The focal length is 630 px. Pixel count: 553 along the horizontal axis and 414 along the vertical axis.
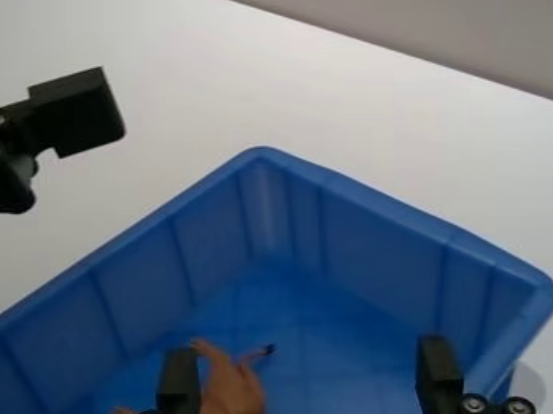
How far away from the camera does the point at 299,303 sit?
1.138ft

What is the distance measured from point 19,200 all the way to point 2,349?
0.148m

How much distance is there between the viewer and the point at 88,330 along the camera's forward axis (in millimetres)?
300

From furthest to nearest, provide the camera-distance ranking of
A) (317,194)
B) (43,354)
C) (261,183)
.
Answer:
(261,183) → (317,194) → (43,354)

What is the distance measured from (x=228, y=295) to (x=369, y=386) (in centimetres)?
9.7

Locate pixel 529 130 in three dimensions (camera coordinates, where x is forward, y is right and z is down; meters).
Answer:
(0.458, 0.187, -0.056)

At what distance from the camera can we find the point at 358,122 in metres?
0.488

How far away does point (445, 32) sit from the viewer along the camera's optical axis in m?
0.537

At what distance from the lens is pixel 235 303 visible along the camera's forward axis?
1.151 ft

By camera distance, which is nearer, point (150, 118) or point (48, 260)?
point (48, 260)

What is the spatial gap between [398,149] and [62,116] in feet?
1.103

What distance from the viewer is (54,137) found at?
155 millimetres

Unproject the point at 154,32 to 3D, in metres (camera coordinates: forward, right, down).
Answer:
(0.652, -0.126, -0.182)

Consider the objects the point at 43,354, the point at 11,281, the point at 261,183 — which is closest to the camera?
the point at 43,354

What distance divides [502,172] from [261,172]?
7.17 inches

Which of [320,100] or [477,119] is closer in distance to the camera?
[477,119]

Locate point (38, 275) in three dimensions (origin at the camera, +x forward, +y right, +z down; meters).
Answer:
(0.397, -0.150, 0.043)

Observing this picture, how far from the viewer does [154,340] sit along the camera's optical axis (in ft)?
1.099

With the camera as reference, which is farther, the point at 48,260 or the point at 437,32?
the point at 437,32

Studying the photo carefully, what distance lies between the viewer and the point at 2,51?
25.75 inches

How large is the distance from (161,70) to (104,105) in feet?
1.476

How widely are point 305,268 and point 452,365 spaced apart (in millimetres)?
207

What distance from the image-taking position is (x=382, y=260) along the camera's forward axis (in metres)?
0.317
